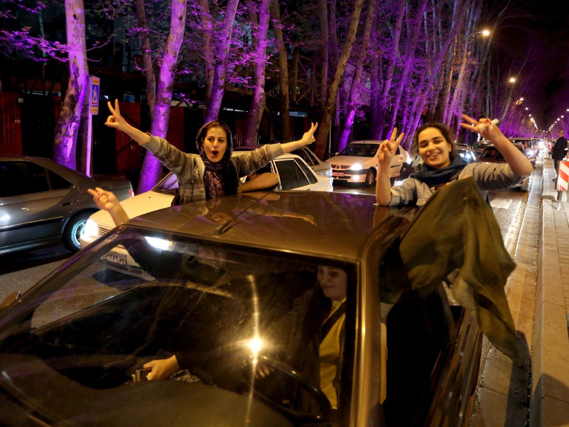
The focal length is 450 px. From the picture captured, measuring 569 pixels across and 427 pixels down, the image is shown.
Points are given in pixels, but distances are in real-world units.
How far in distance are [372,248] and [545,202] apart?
43.7 feet

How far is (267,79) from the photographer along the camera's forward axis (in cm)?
2080

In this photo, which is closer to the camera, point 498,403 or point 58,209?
point 498,403

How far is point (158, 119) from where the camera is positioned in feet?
35.6

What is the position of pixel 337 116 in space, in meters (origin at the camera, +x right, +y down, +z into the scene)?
(2.85, -5.26, 24.20)

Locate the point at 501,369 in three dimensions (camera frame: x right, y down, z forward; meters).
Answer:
(1.96, 1.41, 4.04)

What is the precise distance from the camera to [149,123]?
16969 millimetres

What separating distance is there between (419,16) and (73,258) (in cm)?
2547

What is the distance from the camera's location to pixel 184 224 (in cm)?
216

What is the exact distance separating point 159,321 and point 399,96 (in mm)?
25294

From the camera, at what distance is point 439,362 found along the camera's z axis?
2328 mm

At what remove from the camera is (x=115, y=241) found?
7.36 feet

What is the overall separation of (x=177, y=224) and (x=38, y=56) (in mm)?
17198

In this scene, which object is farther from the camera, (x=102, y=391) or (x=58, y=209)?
(x=58, y=209)

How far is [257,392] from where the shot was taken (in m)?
1.75

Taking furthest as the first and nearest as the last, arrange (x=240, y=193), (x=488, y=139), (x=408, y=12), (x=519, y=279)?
(x=408, y=12), (x=519, y=279), (x=240, y=193), (x=488, y=139)

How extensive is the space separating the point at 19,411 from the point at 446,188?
1842 millimetres

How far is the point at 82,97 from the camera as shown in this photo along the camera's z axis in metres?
9.60

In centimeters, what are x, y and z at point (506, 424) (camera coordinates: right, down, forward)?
(161, 153, 324)

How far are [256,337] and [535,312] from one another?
181 inches

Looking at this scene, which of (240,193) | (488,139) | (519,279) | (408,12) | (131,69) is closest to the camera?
(488,139)

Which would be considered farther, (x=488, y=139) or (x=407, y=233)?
(x=488, y=139)

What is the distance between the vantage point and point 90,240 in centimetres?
542
